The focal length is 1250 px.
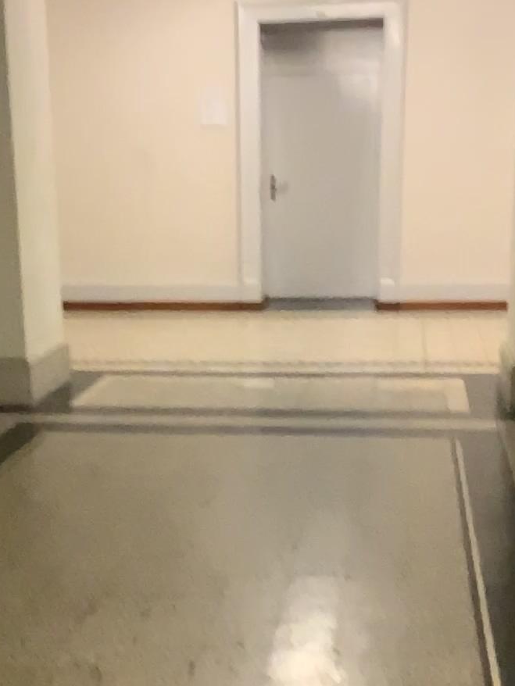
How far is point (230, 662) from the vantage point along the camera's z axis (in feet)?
11.4

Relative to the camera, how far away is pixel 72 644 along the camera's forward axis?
3.60 metres

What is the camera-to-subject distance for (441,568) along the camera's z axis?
4224 millimetres

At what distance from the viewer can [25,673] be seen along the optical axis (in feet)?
11.1

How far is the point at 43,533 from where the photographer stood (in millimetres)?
4657
